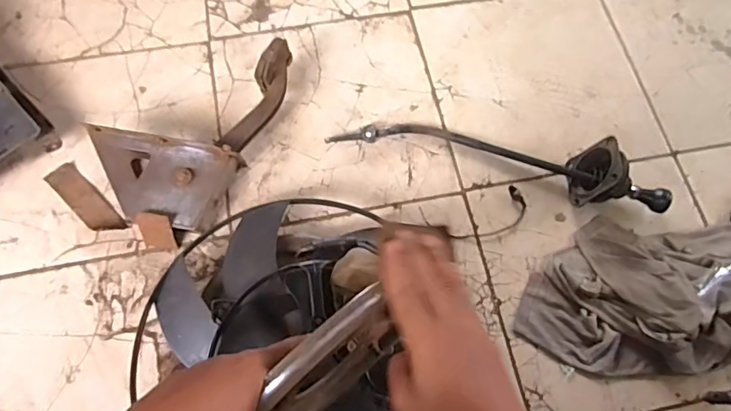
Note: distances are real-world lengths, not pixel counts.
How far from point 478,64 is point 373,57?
203 mm

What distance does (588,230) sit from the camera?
0.85m

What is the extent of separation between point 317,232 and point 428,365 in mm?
518

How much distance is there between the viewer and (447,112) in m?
0.92

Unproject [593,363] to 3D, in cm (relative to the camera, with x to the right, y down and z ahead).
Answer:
(35.1, 24.4, 77.1)

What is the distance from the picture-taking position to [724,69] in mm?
965

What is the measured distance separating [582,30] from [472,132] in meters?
0.33

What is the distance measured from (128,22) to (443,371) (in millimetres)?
938

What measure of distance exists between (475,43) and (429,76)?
0.396 feet

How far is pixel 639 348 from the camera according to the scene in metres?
0.77

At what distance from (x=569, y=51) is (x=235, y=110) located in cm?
65.1

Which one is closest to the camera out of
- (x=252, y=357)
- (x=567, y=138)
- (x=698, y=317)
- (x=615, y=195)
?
(x=252, y=357)

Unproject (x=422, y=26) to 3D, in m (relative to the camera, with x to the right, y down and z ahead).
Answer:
(0.111, -0.351, 0.983)

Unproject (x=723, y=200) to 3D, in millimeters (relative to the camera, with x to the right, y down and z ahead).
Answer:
(630, -9, 882)

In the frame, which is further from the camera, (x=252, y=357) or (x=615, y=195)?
(x=615, y=195)

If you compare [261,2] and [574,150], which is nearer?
[574,150]

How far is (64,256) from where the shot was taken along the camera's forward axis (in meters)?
0.80

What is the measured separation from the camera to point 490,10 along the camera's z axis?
997 millimetres

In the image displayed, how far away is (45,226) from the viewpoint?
81.3cm

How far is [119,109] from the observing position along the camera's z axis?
0.90 m

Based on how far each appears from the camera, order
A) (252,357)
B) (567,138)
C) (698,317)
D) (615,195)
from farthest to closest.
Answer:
(567,138), (615,195), (698,317), (252,357)

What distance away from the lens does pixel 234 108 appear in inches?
35.92
